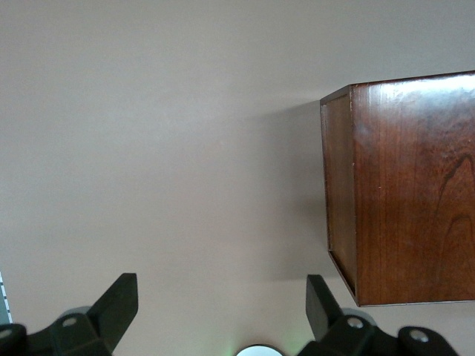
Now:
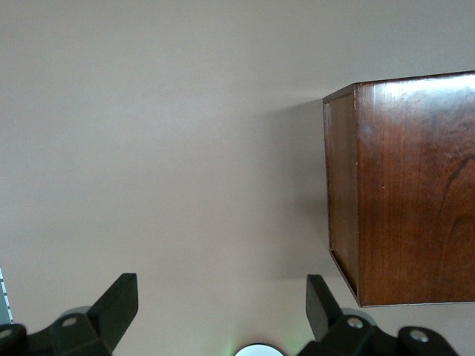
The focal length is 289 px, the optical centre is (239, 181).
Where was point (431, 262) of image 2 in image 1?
[428, 262]
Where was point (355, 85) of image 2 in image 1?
[351, 87]
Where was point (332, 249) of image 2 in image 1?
[330, 249]
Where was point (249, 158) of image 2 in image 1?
[248, 159]
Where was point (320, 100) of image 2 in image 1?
[317, 101]
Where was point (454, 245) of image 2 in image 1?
[451, 244]
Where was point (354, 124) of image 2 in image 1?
[350, 125]
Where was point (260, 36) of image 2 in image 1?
[257, 39]
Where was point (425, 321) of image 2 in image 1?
[425, 321]
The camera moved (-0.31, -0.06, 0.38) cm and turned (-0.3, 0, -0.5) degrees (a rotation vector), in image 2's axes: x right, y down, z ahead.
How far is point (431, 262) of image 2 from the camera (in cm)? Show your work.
Match in image 1: (428, 262)
Lens distortion: small
With the camera's turn undone = (428, 262) rotated by (0.3, 0, 0.5) degrees = (427, 262)
Shift in x = 427 - 431 = -4 px, too small to triangulate
Estimated depth ≈ 43.0 cm
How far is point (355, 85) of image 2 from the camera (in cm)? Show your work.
Match in image 1: (351, 87)
Lens distortion: small
With the camera's turn undone = (351, 87) rotated by (0.3, 0, 0.5) degrees = (352, 86)
Shift in x = 352 - 355 = -3 px, too small to triangulate
Estimated depth ≈ 39.6 cm
